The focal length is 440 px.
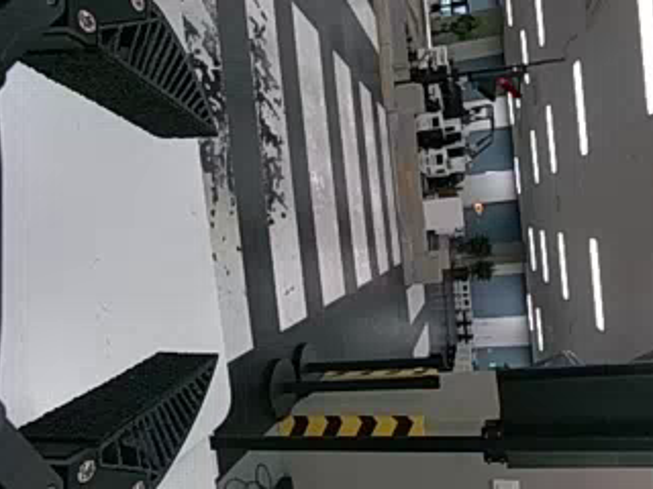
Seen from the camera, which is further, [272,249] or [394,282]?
[394,282]

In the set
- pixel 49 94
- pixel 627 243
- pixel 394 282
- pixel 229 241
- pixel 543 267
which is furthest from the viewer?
pixel 543 267

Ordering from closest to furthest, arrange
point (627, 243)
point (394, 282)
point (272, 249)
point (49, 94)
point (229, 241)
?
point (49, 94), point (229, 241), point (272, 249), point (627, 243), point (394, 282)

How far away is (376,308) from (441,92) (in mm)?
6234

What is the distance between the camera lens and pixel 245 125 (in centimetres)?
243.2

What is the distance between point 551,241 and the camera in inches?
342.54

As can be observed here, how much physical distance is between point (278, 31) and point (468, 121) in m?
8.401

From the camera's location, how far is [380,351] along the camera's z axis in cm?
479.7

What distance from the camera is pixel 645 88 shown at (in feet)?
11.459

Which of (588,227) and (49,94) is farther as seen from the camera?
(588,227)

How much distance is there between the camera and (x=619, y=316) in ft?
15.909

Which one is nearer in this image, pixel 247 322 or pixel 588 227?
pixel 247 322

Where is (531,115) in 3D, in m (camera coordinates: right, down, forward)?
(4.624, -2.930, 9.546)

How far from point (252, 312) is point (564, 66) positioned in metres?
6.416

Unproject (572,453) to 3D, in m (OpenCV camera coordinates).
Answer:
(0.806, 0.689, 1.373)

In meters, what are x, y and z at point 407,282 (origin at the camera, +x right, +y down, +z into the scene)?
(1.238, 0.578, 6.691)

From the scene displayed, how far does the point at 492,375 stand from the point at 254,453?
1.548 m

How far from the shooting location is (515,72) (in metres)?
5.854

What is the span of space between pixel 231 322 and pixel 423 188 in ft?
26.044

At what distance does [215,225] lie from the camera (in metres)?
2.084

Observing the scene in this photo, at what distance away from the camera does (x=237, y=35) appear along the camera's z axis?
2443 mm

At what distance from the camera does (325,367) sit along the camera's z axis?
9.152 feet

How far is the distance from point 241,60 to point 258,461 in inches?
82.31
